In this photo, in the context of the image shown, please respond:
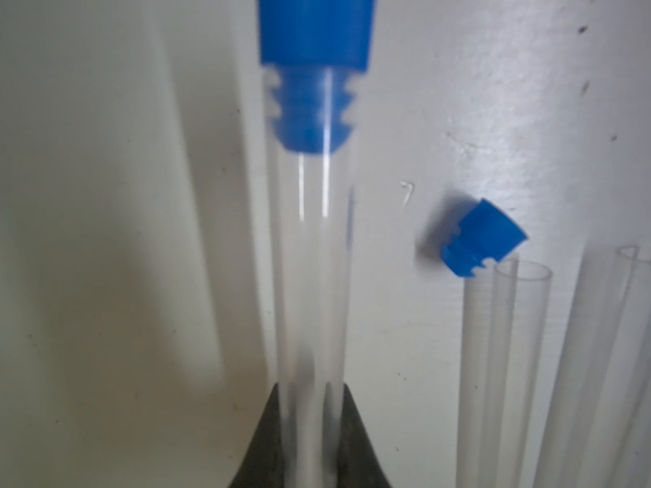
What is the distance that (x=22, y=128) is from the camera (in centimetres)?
8.2

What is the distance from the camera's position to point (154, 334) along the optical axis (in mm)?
105

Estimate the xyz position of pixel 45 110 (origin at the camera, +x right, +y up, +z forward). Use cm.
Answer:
(-8.8, 3.9, 8.1)

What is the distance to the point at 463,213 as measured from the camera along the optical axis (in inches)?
3.61

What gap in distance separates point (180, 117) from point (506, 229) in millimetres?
102

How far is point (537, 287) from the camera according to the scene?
100mm

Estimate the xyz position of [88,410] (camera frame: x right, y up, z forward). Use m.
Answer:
(-0.106, -0.070, 0.116)

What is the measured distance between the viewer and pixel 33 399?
0.375 feet

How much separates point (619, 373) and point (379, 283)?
101mm

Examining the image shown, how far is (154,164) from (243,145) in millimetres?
30

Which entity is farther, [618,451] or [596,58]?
[618,451]

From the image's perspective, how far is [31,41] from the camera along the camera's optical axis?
0.075m

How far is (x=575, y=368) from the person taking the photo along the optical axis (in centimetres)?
11.1

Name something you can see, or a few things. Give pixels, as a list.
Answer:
- blue stopper (312, 76)
- clear test tube (310, 275)

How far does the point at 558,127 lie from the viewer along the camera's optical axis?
0.085 m

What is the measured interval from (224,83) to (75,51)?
4.5cm

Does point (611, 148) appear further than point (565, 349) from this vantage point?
No
